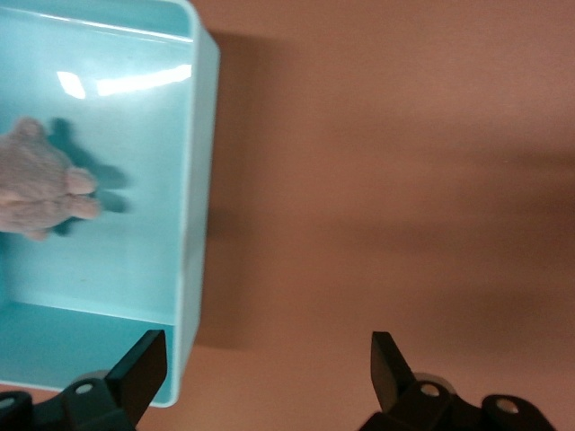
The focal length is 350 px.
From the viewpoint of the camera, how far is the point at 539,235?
1.150ft

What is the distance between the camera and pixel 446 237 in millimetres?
354

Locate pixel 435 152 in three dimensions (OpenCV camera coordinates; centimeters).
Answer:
(13.6, -6.3, 32.7)

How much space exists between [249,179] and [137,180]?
0.365 feet

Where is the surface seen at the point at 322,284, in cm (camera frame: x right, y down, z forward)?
(3.5, 7.0, 37.6)

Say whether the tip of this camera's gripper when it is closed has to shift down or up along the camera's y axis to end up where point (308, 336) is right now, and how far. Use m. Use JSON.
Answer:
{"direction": "down", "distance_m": 0.072}

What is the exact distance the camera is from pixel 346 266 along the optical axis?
14.49 inches

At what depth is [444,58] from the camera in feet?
0.98

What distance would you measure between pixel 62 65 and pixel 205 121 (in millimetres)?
153

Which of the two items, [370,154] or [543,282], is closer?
[370,154]

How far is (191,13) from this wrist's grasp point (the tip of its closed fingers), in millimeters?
193

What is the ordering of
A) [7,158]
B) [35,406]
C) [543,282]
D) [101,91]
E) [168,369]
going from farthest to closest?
[543,282], [168,369], [101,91], [7,158], [35,406]

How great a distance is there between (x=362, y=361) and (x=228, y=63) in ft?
1.15

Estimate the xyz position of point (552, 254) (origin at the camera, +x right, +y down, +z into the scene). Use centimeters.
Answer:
(27.2, 3.6, 35.7)

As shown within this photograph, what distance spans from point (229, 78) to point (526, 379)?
1.549 feet

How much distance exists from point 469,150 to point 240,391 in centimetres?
37.5

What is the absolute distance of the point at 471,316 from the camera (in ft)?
1.26

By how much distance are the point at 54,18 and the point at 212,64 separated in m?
0.15

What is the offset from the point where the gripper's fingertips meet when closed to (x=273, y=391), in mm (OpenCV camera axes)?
(-10, 150, 263)

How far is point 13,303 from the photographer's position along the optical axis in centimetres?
39.3

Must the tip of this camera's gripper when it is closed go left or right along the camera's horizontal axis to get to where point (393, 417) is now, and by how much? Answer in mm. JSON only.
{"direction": "right", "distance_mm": 37}

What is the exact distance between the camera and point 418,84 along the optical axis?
30.8 centimetres

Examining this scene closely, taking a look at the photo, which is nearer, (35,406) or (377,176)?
(35,406)

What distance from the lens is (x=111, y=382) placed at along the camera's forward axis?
0.12 m

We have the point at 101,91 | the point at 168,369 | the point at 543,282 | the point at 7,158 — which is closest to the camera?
the point at 7,158

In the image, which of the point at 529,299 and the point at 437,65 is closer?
the point at 437,65

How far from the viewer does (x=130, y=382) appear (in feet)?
0.39
